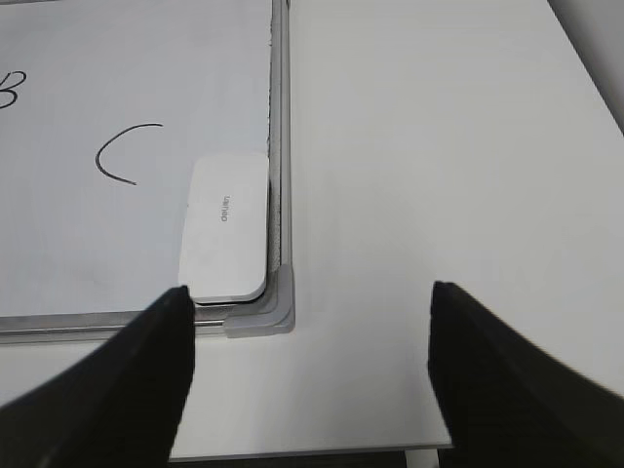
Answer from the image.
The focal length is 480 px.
Q1. Would the gripper have to move left or right to meet the grey corner cap located at (269, 317)?
A1. Left.

Q2. For alignment with the grey corner cap located at (269, 317), how much vertical motion in the tool frame does the gripper need?
A2. Down 12.3 centimeters.

Q3. What forward advance puts the fingertips level with the grey corner cap located at (269, 317)?
A3. 16.7 centimeters.

